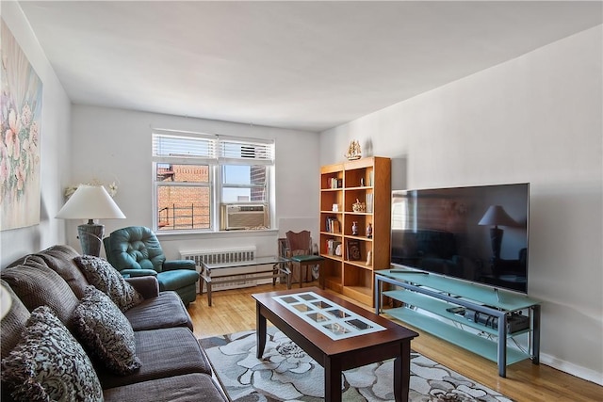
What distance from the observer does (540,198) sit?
105 inches

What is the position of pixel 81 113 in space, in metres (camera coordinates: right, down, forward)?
(-2.74, -1.09, 4.19)

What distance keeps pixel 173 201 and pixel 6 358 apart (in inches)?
156

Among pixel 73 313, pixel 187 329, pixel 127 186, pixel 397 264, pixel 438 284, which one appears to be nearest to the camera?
pixel 73 313

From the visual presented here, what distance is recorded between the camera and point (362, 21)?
7.41ft

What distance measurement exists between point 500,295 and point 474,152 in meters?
1.30

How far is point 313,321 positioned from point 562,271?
6.28 feet

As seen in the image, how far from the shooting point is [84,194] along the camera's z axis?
2973 mm

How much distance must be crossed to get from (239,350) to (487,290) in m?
2.17

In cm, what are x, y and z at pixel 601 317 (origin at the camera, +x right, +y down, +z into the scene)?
(206, 80, 231)

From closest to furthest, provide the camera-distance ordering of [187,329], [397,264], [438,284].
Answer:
1. [187,329]
2. [438,284]
3. [397,264]

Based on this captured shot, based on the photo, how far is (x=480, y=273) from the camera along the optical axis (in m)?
2.78

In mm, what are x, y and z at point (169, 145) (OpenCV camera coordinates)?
(-1876, -788, 4777)

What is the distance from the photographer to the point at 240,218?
17.2 feet

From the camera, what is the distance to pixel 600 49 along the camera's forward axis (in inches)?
91.4

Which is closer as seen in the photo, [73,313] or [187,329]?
[73,313]

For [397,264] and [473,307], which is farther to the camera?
[397,264]

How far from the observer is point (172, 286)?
365 centimetres

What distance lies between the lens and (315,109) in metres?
4.36

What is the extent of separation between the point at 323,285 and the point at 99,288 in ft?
10.6

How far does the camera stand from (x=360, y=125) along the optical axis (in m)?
4.78

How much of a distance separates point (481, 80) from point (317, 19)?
1.77 m

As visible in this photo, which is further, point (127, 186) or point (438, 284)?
point (127, 186)
